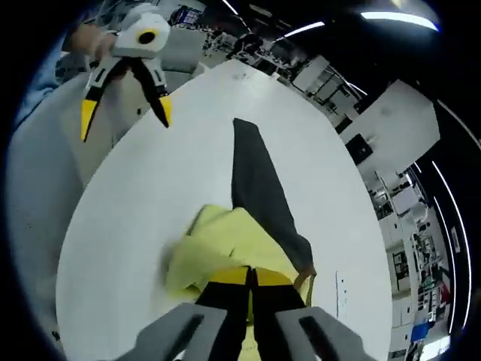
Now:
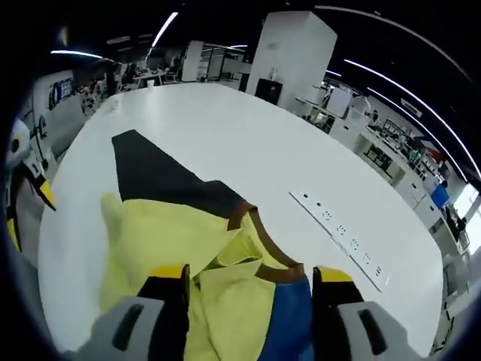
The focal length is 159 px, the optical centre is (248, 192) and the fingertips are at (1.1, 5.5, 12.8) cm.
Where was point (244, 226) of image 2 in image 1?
[304, 285]
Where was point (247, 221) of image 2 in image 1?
[307, 282]
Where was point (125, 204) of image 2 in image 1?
[237, 213]
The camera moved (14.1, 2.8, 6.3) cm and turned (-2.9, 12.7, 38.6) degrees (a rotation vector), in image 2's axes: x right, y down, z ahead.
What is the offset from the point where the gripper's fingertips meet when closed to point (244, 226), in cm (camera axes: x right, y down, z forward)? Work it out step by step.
Same point in image 1: (304, 285)
Lens distortion: too large to triangulate
Estimated depth ≈ 22.4 cm
Right of the camera = (x - centre x) * depth / focal length = (244 - 248) * 22.4 / 159 = -0.6 cm
Down from the camera = (y - centre y) * depth / focal length = (226 - 192) * 22.4 / 159 = 4.8 cm
Offset = (right, down, depth) - fingertips = (-0.6, 4.8, 22.4) - (1.1, 5.5, 12.8) = (-1.7, -0.7, 9.6) cm
Between the fingers? no
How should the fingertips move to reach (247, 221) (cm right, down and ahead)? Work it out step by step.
Same point in image 1: (307, 282)
Lens distortion: too large to triangulate
Estimated depth ≈ 23.2 cm
Right of the camera = (x - centre x) * depth / focal length = (247 - 248) * 23.2 / 159 = -0.1 cm
Down from the camera = (y - centre y) * depth / focal length = (221 - 192) * 23.2 / 159 = 4.2 cm
Offset = (right, down, depth) - fingertips = (-0.1, 4.2, 23.2) - (1.1, 5.5, 12.8) = (-1.2, -1.3, 10.4) cm
Between the fingers? no
